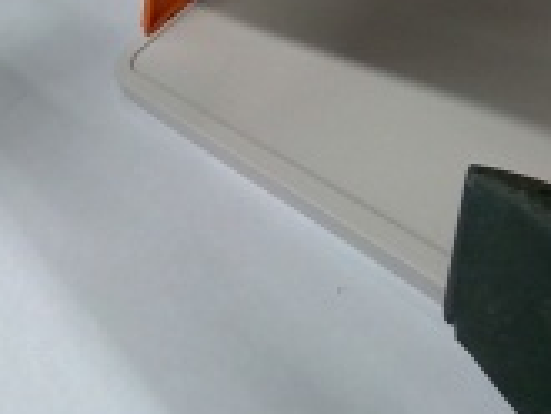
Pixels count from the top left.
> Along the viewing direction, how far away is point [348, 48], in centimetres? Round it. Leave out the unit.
31
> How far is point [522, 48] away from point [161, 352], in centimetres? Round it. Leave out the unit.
17
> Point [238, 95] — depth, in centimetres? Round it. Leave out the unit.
31
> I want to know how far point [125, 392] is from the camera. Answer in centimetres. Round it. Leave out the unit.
24
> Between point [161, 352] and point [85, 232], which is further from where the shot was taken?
point [85, 232]
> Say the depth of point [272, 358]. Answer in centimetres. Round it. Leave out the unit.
23
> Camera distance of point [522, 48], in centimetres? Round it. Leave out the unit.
28
